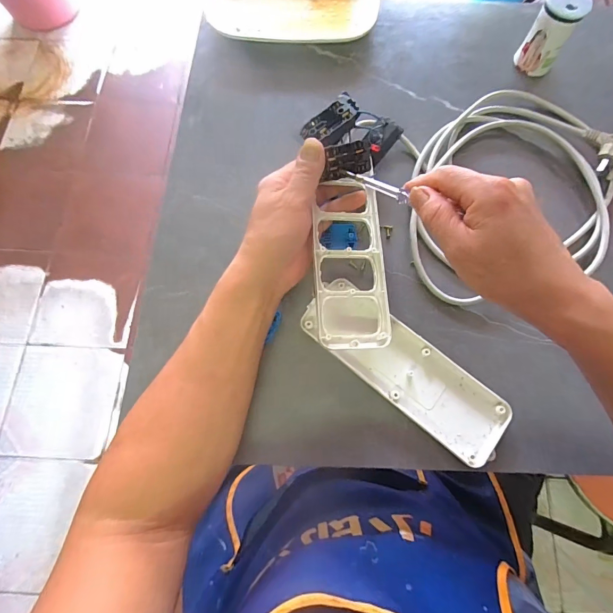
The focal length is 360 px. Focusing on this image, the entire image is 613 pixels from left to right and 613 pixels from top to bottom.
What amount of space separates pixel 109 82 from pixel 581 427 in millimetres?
1706

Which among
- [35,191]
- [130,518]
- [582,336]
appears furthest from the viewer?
[35,191]

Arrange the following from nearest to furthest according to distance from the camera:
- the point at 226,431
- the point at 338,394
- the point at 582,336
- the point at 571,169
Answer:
the point at 582,336
the point at 226,431
the point at 338,394
the point at 571,169

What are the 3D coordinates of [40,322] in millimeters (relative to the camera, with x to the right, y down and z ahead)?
(-791, 44, 1156)

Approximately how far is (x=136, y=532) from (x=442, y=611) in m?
0.22

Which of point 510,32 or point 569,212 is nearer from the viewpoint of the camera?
point 569,212

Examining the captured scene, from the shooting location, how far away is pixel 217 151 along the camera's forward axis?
422 mm

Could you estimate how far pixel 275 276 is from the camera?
31.6 cm

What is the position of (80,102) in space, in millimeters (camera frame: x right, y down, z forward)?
(-825, -752, 1346)

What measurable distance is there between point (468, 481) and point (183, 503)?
378 millimetres

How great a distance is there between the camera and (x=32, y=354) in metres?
1.14

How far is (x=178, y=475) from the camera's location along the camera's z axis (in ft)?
0.94

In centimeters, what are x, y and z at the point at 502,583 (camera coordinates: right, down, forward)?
(16.3, 22.7, 30.8)

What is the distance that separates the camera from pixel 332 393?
13.92 inches

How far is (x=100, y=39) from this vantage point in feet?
4.51

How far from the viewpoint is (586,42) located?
1.459 ft

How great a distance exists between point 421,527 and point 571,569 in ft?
3.02

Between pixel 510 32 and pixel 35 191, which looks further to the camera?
pixel 35 191

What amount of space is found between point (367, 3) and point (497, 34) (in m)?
0.18

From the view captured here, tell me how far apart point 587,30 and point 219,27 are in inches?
19.53

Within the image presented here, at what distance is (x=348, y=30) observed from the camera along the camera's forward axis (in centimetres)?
45.1

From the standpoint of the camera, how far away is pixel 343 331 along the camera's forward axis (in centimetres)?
36.8

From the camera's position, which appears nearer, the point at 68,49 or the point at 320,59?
the point at 320,59
